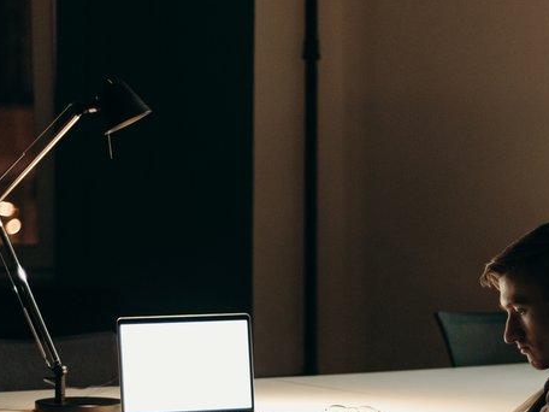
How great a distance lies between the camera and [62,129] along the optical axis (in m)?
3.50

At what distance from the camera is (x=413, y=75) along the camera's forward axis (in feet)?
19.0

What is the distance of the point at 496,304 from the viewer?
551 cm

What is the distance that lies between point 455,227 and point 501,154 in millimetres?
367

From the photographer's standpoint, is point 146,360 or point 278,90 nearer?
point 146,360

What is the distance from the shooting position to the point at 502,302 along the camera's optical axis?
2646mm

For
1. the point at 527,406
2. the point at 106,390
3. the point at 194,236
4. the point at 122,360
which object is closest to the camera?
the point at 527,406

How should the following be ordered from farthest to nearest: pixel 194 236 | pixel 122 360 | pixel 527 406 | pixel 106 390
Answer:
pixel 194 236
pixel 106 390
pixel 122 360
pixel 527 406

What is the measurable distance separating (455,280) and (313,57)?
108cm

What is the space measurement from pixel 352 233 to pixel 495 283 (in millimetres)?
3382

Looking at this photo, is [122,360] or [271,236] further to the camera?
[271,236]

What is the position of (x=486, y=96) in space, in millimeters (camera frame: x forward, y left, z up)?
(5489, -810, 415)

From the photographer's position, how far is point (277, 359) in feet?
19.1

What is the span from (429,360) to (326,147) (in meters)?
0.98

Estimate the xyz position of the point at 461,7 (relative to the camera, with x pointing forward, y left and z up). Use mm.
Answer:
(5587, -725, 766)

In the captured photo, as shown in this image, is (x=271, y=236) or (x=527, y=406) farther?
(x=271, y=236)

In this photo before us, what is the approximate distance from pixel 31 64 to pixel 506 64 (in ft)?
6.51

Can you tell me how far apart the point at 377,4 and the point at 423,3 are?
0.83 feet

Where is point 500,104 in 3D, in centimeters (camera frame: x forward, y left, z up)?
(544, -85, 38)

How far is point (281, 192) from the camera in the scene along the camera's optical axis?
5826 mm

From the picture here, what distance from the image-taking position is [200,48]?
5.59 metres

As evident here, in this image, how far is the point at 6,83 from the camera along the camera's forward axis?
609 centimetres

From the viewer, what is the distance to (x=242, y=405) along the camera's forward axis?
3.34 metres
